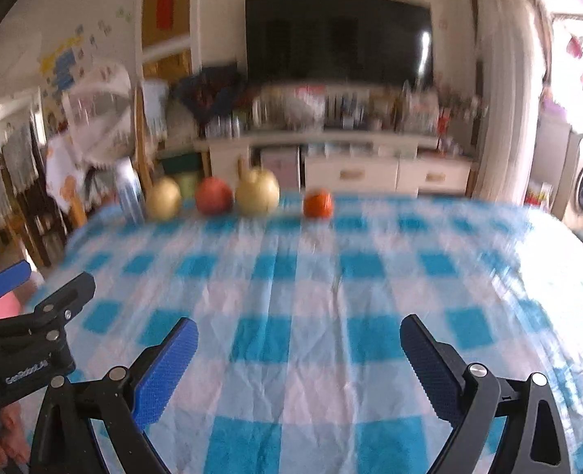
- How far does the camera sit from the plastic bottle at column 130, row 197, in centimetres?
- 43.7 centimetres
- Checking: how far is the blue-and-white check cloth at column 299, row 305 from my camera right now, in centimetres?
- 26.3 centimetres
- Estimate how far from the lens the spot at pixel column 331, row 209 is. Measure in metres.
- 0.416 metres
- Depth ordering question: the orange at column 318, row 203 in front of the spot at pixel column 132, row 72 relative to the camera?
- yep
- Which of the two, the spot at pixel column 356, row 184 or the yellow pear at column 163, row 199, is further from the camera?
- the spot at pixel column 356, row 184
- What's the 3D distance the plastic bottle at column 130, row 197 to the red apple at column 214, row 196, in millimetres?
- 192 millimetres
